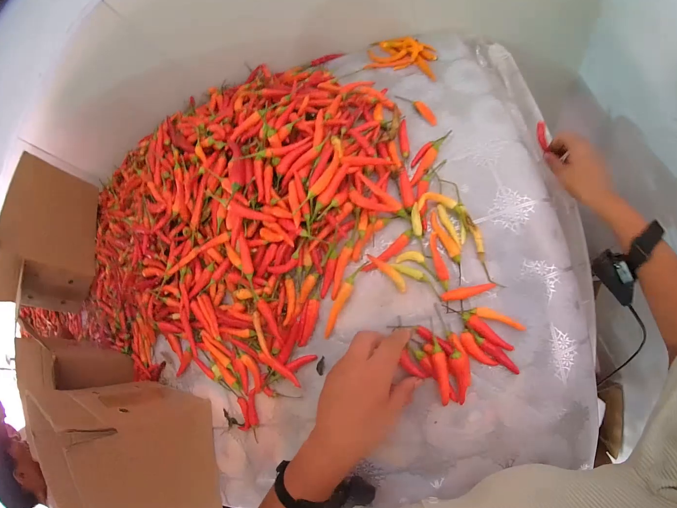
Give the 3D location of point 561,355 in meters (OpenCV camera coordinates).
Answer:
(0.234, 0.106, 0.241)

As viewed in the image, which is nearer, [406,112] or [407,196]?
[407,196]

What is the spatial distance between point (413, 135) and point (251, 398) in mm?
402

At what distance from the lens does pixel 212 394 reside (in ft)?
1.22

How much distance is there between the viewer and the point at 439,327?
0.29 m

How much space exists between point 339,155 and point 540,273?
26.5 cm

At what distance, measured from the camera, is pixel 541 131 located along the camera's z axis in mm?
323

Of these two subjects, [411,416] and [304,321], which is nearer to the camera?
[411,416]

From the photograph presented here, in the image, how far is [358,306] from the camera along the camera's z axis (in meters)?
0.34

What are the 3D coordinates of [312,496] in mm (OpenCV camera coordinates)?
(-34, 226, 215)

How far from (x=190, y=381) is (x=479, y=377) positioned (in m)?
0.41

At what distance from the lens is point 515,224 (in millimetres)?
290

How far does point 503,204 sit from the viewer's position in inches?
11.84

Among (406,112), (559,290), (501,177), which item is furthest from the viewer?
(406,112)

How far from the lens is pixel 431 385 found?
0.28m

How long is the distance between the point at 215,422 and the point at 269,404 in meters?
0.11

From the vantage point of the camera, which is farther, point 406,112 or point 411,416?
point 406,112

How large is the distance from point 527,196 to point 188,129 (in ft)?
1.61

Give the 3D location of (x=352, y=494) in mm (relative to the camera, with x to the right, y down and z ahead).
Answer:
(6, 264, 254)

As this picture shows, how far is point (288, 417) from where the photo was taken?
33.4 cm

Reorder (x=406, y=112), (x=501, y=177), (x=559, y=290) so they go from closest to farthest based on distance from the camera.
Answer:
(x=559, y=290), (x=501, y=177), (x=406, y=112)

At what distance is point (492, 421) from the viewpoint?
25.4cm

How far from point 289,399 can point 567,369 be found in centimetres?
32.7
